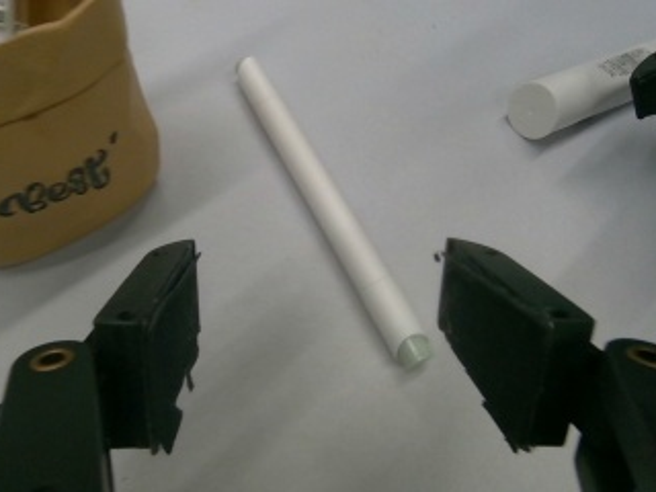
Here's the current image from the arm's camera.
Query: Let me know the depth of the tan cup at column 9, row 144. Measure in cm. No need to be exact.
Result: 11 centimeters
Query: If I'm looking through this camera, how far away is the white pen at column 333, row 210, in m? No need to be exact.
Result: 0.16 meters
